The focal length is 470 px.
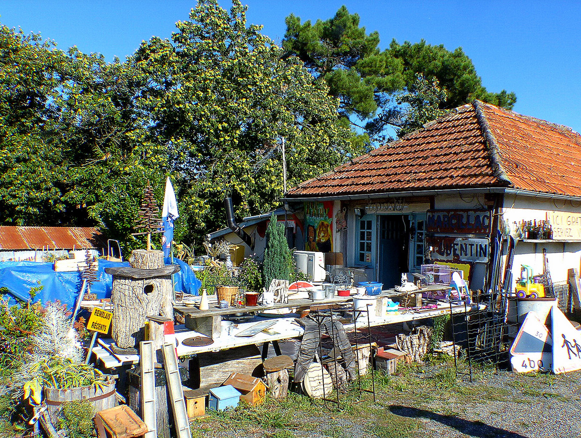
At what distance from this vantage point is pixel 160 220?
30.2 ft

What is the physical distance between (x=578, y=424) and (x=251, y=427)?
13.4 feet

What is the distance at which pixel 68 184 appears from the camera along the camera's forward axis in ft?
70.6

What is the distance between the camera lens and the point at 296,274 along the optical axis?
12133mm

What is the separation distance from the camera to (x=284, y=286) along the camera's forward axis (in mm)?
7596

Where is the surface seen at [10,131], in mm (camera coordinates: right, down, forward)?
(-11398, -3567, 20129)

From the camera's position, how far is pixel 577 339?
793cm

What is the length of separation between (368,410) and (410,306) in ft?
9.34

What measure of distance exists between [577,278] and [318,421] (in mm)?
8362

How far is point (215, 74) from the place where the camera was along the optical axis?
1984cm

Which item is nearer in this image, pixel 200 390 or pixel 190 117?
pixel 200 390

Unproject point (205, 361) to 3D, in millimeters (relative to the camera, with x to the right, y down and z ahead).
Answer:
(-1224, 2052, 6786)

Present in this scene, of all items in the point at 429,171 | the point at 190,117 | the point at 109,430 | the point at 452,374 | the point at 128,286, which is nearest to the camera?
the point at 109,430

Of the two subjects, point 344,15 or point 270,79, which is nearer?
point 270,79

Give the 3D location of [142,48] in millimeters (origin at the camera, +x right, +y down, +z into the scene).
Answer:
(-6692, -7734, 22133)

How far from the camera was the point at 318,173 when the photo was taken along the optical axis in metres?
21.1

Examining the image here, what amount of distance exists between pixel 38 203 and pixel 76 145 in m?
3.21

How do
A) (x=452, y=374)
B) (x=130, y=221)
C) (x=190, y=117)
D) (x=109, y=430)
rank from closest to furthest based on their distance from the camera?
(x=109, y=430) < (x=452, y=374) < (x=130, y=221) < (x=190, y=117)

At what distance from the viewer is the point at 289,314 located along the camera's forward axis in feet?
26.7

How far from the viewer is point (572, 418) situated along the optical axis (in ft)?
19.2

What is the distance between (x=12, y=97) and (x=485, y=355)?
20.8m

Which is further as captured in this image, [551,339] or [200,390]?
[551,339]

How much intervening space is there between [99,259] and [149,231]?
21.0 feet
